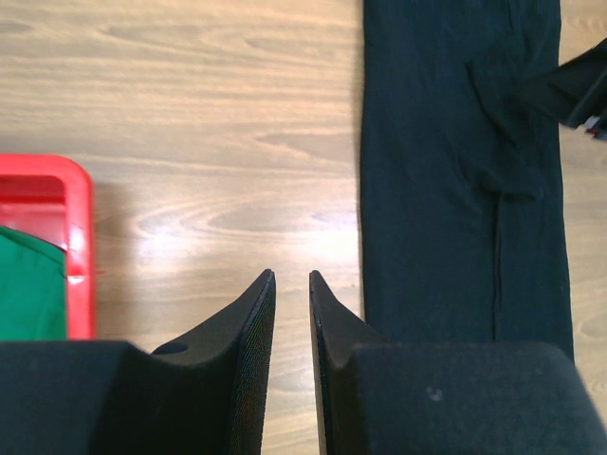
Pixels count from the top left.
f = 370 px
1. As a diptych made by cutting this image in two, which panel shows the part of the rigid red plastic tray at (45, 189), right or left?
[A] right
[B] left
B
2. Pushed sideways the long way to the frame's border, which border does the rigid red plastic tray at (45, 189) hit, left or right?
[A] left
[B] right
B
